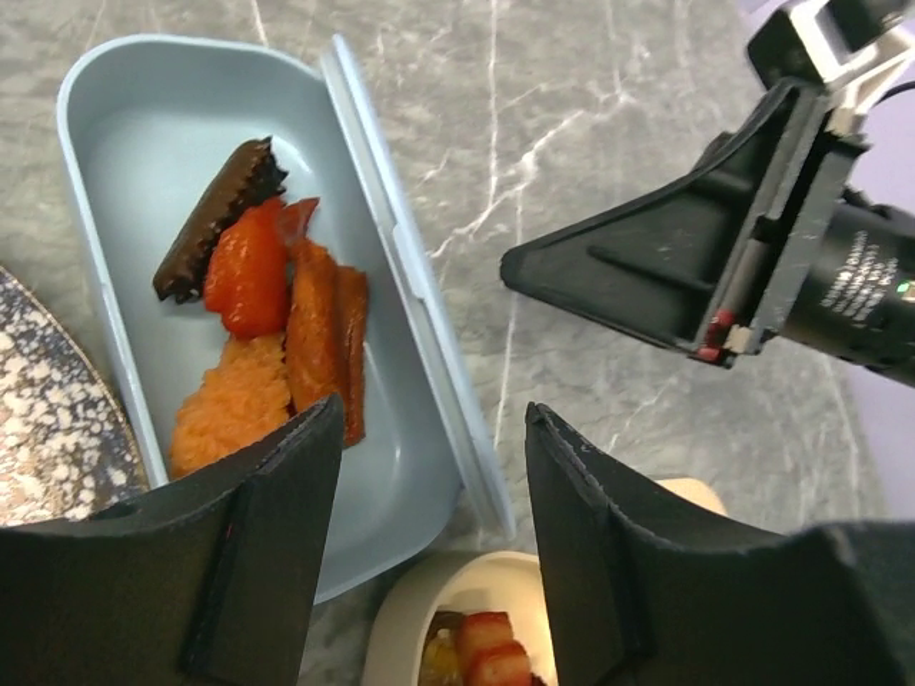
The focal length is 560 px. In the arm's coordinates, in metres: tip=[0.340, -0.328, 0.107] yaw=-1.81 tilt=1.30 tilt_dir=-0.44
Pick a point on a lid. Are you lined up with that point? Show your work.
Lid: pixel (436, 342)
Going straight down, the gripper lands at: (306, 456)
Gap right in the picture ≈ 0.006 m
Gap up in the picture ≈ 0.024 m
Picture right, in the arm's axes = (cos(yaw), sin(yaw)) = (cos(-1.81), sin(-1.81)) = (-0.237, -0.972)
Picture up, in the arm's axes = (-sin(yaw), cos(yaw)) = (0.972, -0.237)
Move = gap right * picture right + gap up * picture up = 0.006 * (-0.237, -0.972) + 0.024 * (0.972, -0.237) = (0.022, -0.012) m
New position = tip + move = (0.340, -0.328) + (0.022, -0.012) = (0.362, -0.340) m
Distance to move = sqrt(0.022^2 + (-0.012)^2) = 0.025 m
Lined up (within 0.02 m)? 0.025 >= 0.02, so no
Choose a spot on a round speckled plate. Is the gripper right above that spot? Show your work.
Round speckled plate: pixel (72, 463)
Going straight down, the gripper lands at: (306, 456)
Gap right in the picture ≈ -0.076 m
Gap up in the picture ≈ -0.011 m
Picture right, in the arm's axes = (cos(yaw), sin(yaw)) = (cos(-1.81), sin(-1.81)) = (-0.237, -0.972)
Picture up, in the arm's axes = (-sin(yaw), cos(yaw)) = (0.972, -0.237)
Move = gap right * picture right + gap up * picture up = -0.076 * (-0.237, -0.972) + (-0.011) * (0.972, -0.237) = (0.007, 0.076) m
New position = tip + move = (0.340, -0.328) + (0.007, 0.076) = (0.347, -0.252) m
Distance to move = sqrt(0.007^2 + 0.076^2) = 0.076 m
Lined up (within 0.02 m)? 0.076 >= 0.02, so no
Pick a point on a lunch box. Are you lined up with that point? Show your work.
Lunch box: pixel (153, 107)
Going straight down, the gripper lands at: (306, 456)
Gap right in the picture ≈ -0.079 m
Gap up in the picture ≈ 0.117 m
Picture right, in the arm's axes = (cos(yaw), sin(yaw)) = (cos(-1.81), sin(-1.81)) = (-0.237, -0.972)
Picture up, in the arm's axes = (-sin(yaw), cos(yaw)) = (0.972, -0.237)
Move = gap right * picture right + gap up * picture up = -0.079 * (-0.237, -0.972) + 0.117 * (0.972, -0.237) = (0.132, 0.049) m
New position = tip + move = (0.340, -0.328) + (0.132, 0.049) = (0.472, -0.279) m
Distance to move = sqrt(0.132^2 + 0.049^2) = 0.141 m
Lined up (within 0.02 m)? 0.141 >= 0.02, so no
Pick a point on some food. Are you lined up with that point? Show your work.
Food: pixel (249, 179)
Going straight down, the gripper lands at: (306, 456)
Gap right in the picture ≈ -0.045 m
Gap up in the picture ≈ 0.089 m
Picture right, in the arm's axes = (cos(yaw), sin(yaw)) = (cos(-1.81), sin(-1.81)) = (-0.237, -0.972)
Picture up, in the arm's axes = (-sin(yaw), cos(yaw)) = (0.972, -0.237)
Move = gap right * picture right + gap up * picture up = -0.045 * (-0.237, -0.972) + 0.089 * (0.972, -0.237) = (0.097, 0.023) m
New position = tip + move = (0.340, -0.328) + (0.097, 0.023) = (0.437, -0.305) m
Distance to move = sqrt(0.097^2 + 0.023^2) = 0.100 m
Lined up (within 0.02 m)? 0.100 >= 0.02, so no
